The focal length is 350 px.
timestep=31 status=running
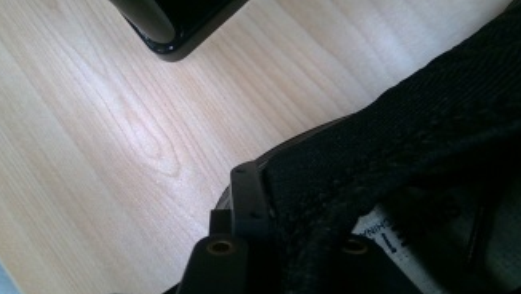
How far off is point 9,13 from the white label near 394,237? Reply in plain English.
Around 24.4 cm, point to point.
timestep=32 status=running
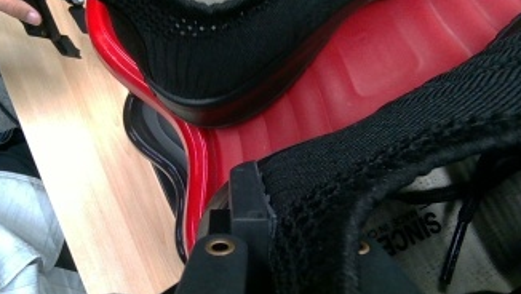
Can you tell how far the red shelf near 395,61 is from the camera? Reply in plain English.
I'd estimate 20.2 cm.
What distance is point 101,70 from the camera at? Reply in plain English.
I'd estimate 53.0 cm.
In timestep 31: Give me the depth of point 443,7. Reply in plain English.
About 17.2 cm from the camera.
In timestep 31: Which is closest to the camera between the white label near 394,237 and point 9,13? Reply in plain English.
The closer one is the white label near 394,237.
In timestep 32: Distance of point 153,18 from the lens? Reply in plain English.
It's roughly 12.3 cm from the lens.
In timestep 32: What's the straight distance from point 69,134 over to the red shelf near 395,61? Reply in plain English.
Somewhere around 46.2 cm.
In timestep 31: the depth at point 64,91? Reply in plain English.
About 18.9 cm from the camera.
